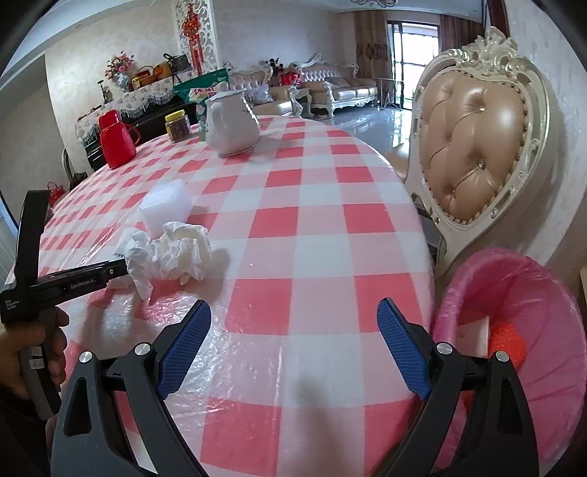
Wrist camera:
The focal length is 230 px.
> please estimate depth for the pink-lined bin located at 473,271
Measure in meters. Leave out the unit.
0.163
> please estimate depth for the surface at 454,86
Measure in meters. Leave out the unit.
0.356
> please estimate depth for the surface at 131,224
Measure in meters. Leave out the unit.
0.319
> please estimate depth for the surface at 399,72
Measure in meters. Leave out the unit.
3.710
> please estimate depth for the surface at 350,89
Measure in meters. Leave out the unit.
3.551
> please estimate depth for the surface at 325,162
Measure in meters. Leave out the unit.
0.382
